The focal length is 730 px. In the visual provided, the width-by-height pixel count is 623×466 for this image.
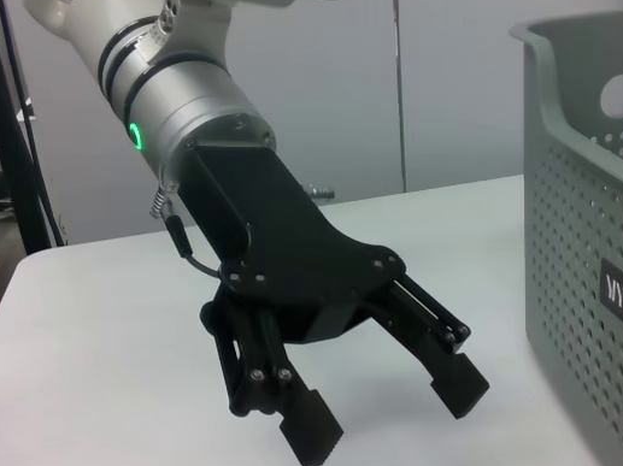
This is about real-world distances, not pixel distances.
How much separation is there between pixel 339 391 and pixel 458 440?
7.8 centimetres

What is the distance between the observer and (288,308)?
0.961ft

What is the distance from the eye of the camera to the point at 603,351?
321mm

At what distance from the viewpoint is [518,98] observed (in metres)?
0.764

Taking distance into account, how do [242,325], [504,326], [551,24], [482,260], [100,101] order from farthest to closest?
[100,101] → [482,260] → [504,326] → [551,24] → [242,325]

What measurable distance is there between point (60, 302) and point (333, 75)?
354 mm

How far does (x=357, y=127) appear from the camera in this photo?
770 mm

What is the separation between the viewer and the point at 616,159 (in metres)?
0.289

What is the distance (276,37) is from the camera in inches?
28.76

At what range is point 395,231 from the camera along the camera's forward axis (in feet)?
2.033

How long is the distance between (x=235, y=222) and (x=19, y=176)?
0.783 m

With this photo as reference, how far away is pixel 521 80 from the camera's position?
75.7 centimetres

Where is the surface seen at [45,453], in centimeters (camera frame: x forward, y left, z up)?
(39.8, 14.3, -11.9)

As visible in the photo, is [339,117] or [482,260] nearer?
[482,260]

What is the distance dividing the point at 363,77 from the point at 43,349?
1.366ft

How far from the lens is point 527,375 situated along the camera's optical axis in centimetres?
41.7

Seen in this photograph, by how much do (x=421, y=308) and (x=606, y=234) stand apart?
0.083 meters

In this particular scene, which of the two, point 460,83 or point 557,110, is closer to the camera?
point 557,110

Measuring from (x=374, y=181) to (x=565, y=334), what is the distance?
0.448 meters

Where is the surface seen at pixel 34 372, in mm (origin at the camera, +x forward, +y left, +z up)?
(476, 177, -90)

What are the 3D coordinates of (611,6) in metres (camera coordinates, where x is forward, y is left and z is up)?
(0.725, -0.297, 0.224)

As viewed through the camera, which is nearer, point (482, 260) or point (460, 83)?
point (482, 260)

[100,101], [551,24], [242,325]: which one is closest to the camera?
[242,325]
